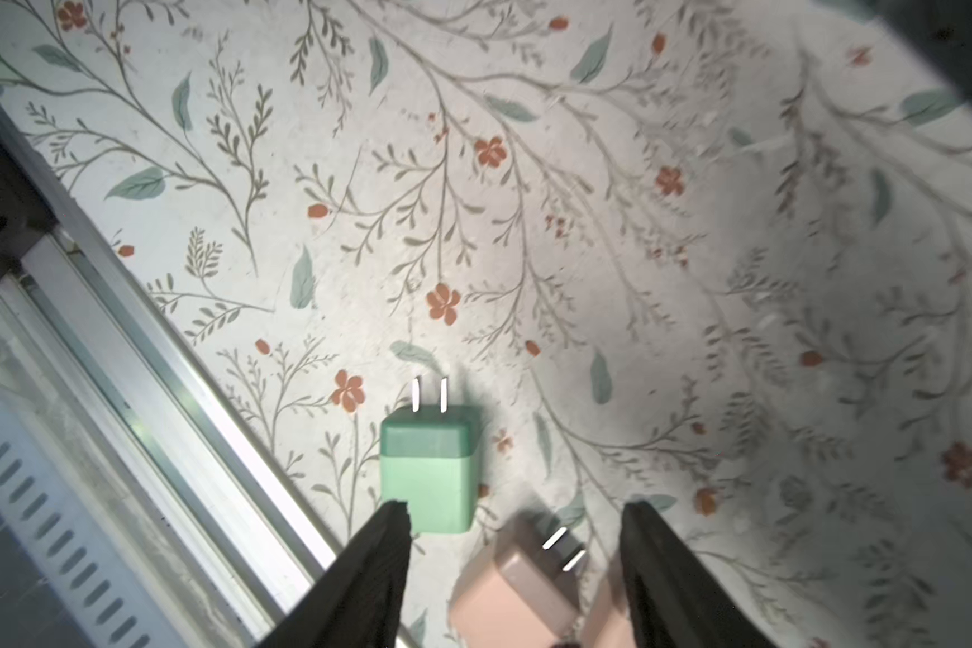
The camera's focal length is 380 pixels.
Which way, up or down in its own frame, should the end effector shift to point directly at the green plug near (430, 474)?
down
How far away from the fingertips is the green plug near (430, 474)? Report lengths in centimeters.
7.8
